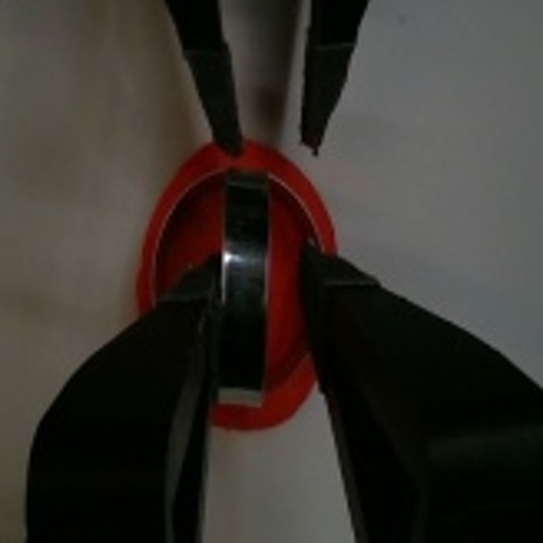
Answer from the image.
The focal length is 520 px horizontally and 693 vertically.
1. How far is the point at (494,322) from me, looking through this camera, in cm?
about 20.3 centimetres
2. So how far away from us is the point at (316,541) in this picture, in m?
about 0.194 metres
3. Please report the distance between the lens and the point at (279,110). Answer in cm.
about 19.8 centimetres
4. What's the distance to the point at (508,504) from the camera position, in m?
about 0.075 metres
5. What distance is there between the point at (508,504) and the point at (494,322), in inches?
about 5.4 inches
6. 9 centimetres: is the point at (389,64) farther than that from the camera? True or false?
true
